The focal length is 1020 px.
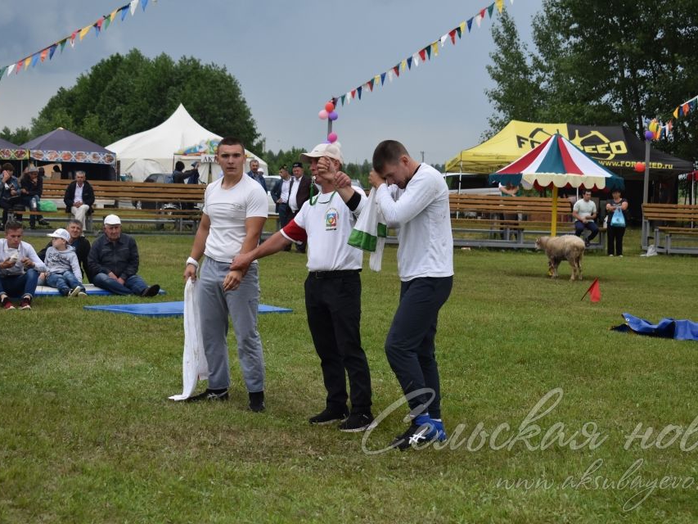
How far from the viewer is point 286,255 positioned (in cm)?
2070

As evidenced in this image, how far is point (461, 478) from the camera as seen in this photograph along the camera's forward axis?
5.17m

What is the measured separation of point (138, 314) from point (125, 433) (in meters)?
5.08

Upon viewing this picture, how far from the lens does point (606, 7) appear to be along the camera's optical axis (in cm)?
4229

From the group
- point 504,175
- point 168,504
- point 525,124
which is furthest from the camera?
point 525,124

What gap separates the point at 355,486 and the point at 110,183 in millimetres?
20853

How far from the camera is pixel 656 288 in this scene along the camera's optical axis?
665 inches

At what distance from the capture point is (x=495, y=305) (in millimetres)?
13195

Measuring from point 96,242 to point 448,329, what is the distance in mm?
5376

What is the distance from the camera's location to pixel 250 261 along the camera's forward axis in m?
6.56

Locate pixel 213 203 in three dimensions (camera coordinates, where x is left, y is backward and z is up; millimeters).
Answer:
(907, -6809, 391)

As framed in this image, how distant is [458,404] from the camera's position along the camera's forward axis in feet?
22.9

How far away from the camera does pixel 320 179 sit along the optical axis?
611cm

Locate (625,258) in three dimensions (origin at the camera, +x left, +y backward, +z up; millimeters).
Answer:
(-6583, -24180, 88)

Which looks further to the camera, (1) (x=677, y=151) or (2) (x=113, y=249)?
(1) (x=677, y=151)

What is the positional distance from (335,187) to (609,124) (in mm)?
39197

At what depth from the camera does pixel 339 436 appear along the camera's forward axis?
19.9 feet

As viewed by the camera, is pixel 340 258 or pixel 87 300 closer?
pixel 340 258

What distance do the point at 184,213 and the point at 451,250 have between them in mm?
20385

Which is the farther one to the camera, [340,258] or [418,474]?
[340,258]

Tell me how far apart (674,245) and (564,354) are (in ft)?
68.3

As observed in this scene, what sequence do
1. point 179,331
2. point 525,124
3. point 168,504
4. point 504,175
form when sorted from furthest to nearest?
1. point 525,124
2. point 504,175
3. point 179,331
4. point 168,504

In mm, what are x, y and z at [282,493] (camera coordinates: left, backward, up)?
(314, -4835, -1097)
